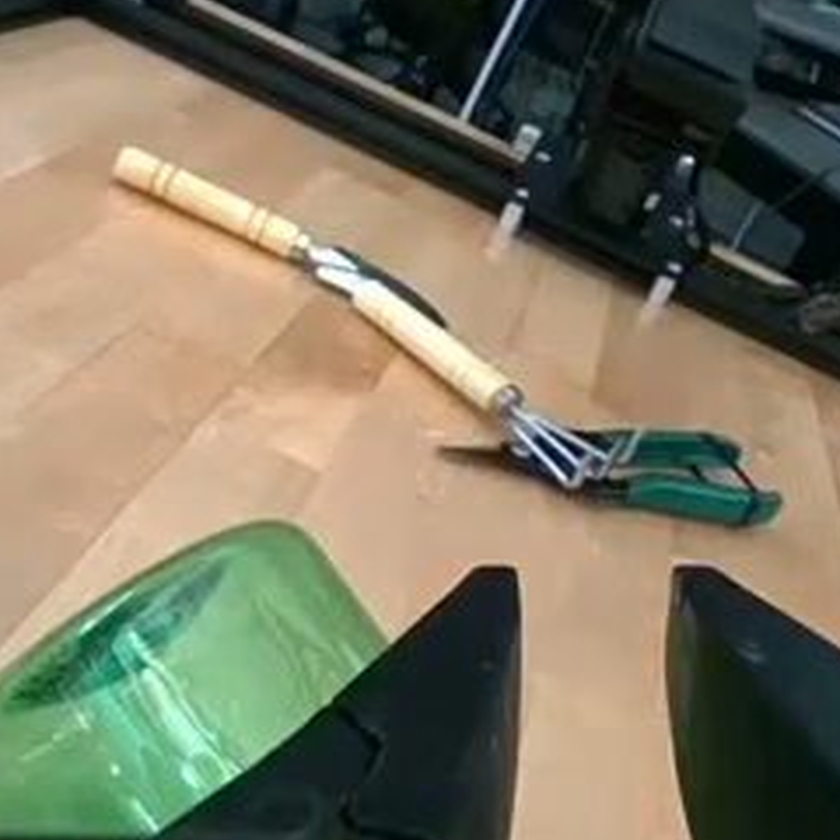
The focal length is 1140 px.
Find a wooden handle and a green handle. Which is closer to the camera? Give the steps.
Wooden handle: at (180, 190), depth: about 55.0 cm
Green handle: at (677, 495), depth: about 49.7 cm
Compare the depths: 49.7 < 55.0
Answer: green handle
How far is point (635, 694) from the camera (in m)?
0.39
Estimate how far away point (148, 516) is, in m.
0.36
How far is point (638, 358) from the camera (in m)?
0.65
